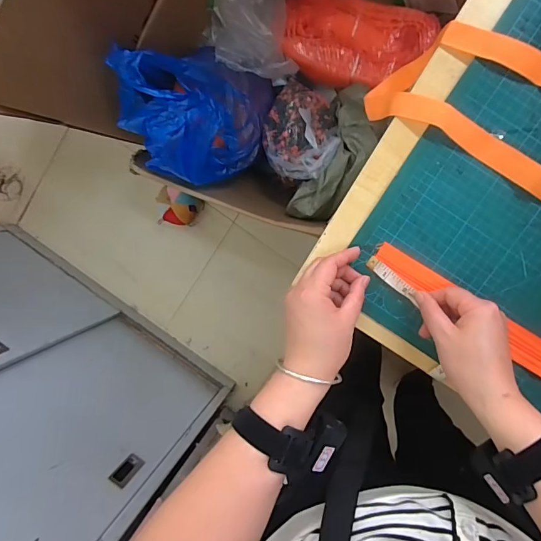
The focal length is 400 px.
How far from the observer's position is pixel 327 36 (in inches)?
38.25

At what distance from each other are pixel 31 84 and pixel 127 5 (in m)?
0.262

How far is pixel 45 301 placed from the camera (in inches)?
47.96

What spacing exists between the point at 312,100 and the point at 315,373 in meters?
0.729

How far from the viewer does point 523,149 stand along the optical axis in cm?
34.7

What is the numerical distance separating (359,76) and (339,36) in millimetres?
109

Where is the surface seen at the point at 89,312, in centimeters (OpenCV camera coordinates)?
(-52.5, 11.9, 127.5)

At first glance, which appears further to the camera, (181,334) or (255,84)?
(181,334)

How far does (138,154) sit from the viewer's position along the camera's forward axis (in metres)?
1.008

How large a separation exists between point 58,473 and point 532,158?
935mm

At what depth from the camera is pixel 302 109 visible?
85.9 cm

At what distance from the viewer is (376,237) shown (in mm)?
396

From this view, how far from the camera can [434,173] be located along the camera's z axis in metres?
0.371

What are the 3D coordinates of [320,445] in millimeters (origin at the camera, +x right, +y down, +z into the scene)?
(48, 159, 372)

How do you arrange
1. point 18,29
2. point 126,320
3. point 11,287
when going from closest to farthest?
point 18,29, point 11,287, point 126,320

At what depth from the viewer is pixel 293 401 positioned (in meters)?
0.346

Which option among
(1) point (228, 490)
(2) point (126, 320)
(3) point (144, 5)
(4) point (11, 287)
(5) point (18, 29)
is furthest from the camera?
(2) point (126, 320)

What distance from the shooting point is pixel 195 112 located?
788mm

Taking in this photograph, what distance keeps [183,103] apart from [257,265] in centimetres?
63.4

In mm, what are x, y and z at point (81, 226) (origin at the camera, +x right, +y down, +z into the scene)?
(-589, -145, 1352)

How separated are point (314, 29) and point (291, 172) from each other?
0.408m

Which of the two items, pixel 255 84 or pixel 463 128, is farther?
pixel 255 84

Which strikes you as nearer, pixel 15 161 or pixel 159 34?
pixel 159 34
